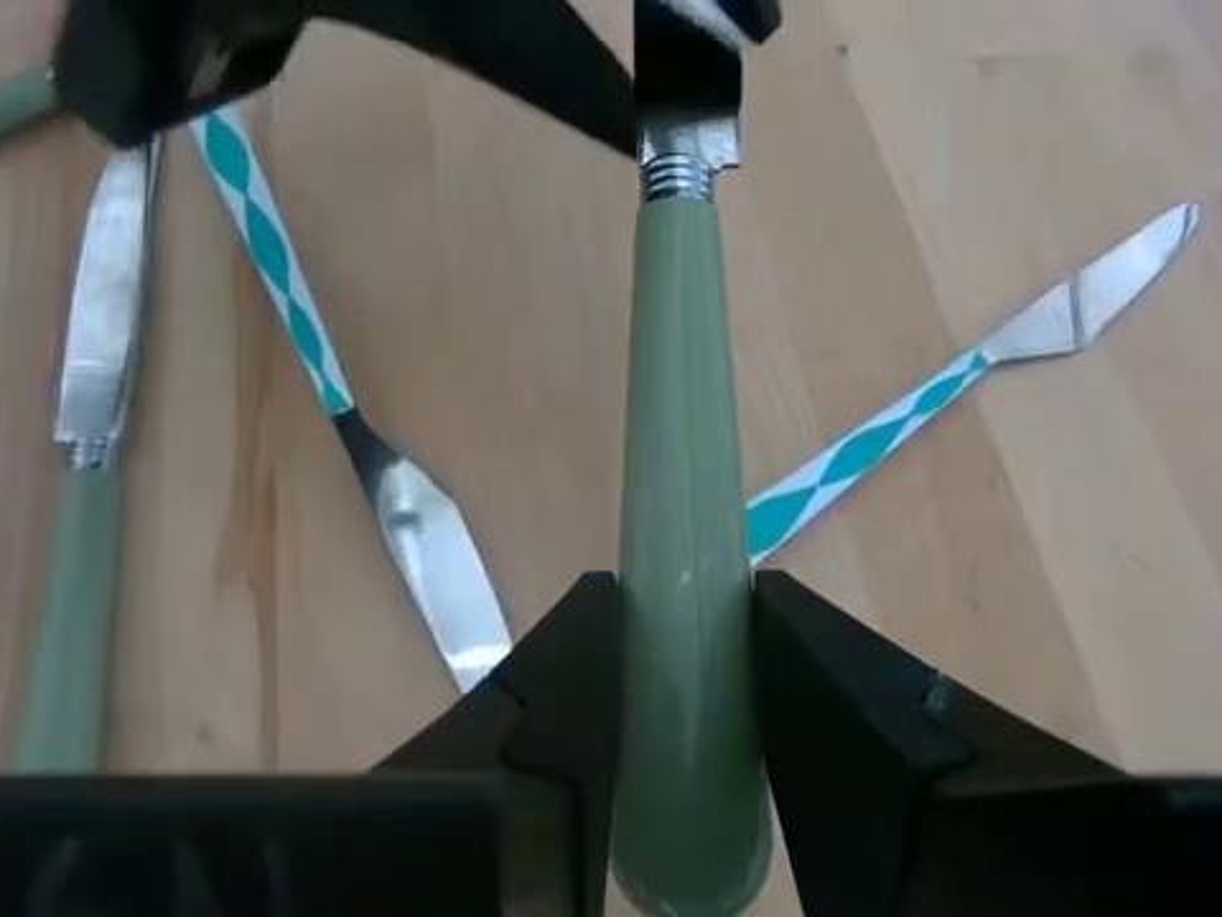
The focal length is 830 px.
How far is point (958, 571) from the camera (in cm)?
20.3
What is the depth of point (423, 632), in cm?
18.6
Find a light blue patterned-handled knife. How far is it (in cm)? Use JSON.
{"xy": [1057, 327], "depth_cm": 23.6}
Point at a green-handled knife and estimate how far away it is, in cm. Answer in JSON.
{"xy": [67, 691], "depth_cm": 16.9}
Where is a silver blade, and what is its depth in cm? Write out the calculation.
Pixel: (113, 268)
Endpoints: (76, 287), (144, 296)
Size in pixels = sqrt((144 - 76)^2 + (296 - 287)^2) = 69 px
Physical size ≈ 1.8 cm
Depth = focal length * physical size / size in pixels = 830 * 1.8 / 69 = 21.7 cm
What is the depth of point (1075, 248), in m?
0.251
